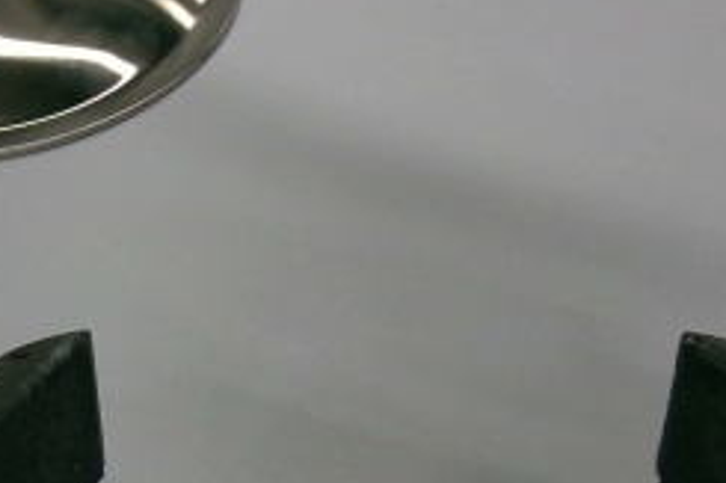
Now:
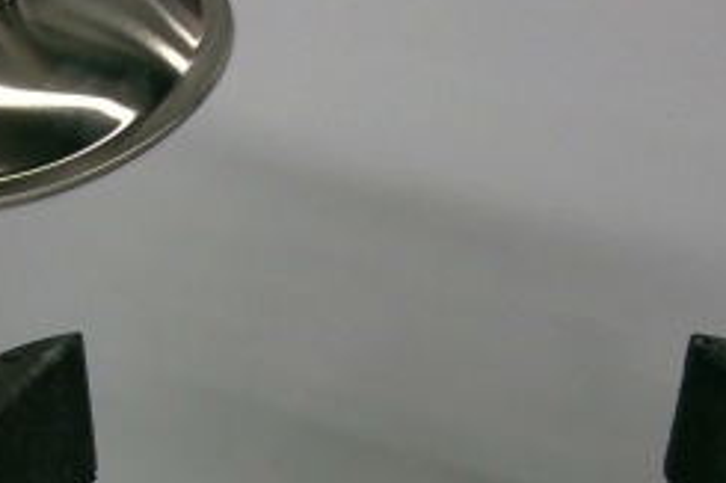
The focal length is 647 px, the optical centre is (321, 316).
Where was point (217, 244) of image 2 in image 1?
[221, 204]
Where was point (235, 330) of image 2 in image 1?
[237, 291]
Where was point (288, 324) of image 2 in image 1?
[292, 287]
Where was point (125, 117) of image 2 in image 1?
[127, 71]
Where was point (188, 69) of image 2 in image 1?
[194, 25]
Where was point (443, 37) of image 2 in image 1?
[454, 3]
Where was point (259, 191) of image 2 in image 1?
[264, 152]
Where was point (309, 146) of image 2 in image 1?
[316, 109]
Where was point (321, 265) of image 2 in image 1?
[326, 229]
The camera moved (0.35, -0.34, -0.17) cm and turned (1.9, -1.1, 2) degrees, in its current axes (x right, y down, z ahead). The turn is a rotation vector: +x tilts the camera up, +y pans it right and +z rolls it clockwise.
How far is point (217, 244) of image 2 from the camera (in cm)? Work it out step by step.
In image 1: (221, 204)
Lens distortion: small
Corrected for the turn = (221, 204) rotated by (-1.9, 1.1, -2) degrees = (231, 230)
Parallax in x = 231 - 217 = 14 px
Pixels from centre = 231 - 321 = -90 px
Depth = (focal length * move right - pixels from centre * move ahead) / parallax = (647 * 0.35 - (-90) * (-0.17)) / 14 = (226.45 - 15.3) / 14 = 211.15 / 14 = 15.1 cm
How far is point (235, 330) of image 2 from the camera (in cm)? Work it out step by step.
In image 1: (237, 291)
Lens distortion: small
Corrected for the turn = (237, 291) rotated by (-1.9, 1.1, -2) degrees = (249, 315)
Parallax in y = 315 - 330 = -15 px
Pixels from centre = 315 - 316 = -1 px
Depth = (focal length * move down - pixels from centre * move ahead) / parallax = (647 * (-0.34) - (-1) * (-0.17)) / (-15) = (-219.98 - 0.17) / (-15) = -220.15 / (-15) = 14.7 cm
